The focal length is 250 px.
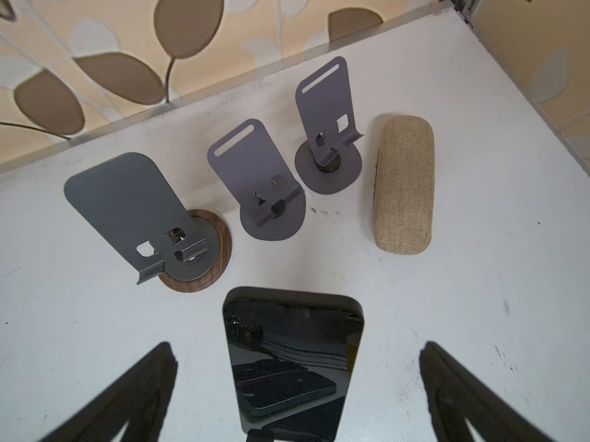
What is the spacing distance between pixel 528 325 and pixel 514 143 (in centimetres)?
20.7

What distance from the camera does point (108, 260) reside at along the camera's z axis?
1.031ft

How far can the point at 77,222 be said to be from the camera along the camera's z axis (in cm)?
33.4

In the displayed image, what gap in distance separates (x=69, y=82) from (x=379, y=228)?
423 millimetres

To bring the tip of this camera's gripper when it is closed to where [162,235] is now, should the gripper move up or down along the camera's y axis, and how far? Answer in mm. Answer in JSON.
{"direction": "up", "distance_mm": 37}

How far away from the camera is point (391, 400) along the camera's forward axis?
24.9 cm

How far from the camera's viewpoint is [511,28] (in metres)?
0.385

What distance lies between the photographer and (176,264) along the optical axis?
0.294 meters

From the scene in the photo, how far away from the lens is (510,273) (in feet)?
0.900

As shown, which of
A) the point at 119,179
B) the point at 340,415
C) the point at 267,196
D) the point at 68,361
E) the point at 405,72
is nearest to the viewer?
the point at 340,415

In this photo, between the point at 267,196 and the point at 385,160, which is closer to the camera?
the point at 267,196

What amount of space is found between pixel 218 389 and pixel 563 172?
18.31 inches

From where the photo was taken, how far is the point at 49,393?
0.897 ft

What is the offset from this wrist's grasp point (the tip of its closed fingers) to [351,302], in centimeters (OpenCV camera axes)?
(2.7, -1.2, 2.6)

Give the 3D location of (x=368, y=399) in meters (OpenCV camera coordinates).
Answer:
(0.074, 0.166, 0.251)

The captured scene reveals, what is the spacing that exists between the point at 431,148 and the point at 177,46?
34.6 cm

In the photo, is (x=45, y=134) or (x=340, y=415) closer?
(x=340, y=415)

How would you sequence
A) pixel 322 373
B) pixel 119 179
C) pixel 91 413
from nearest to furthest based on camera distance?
pixel 91 413 → pixel 322 373 → pixel 119 179

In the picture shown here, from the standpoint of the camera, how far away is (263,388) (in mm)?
159

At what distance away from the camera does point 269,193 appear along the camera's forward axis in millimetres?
251

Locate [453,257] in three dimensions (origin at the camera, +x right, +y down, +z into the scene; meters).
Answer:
(0.180, 0.039, 0.283)

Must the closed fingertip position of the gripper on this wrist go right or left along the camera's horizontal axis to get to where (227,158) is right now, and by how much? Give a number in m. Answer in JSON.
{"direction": "left", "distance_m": 0.062}

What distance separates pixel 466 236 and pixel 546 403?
0.160 m

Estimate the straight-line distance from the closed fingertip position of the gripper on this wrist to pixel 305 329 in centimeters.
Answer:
3.3

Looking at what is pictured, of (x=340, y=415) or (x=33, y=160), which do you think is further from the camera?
(x=33, y=160)

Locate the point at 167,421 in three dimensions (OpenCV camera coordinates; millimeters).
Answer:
(-131, 191, 257)

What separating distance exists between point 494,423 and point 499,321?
263 mm
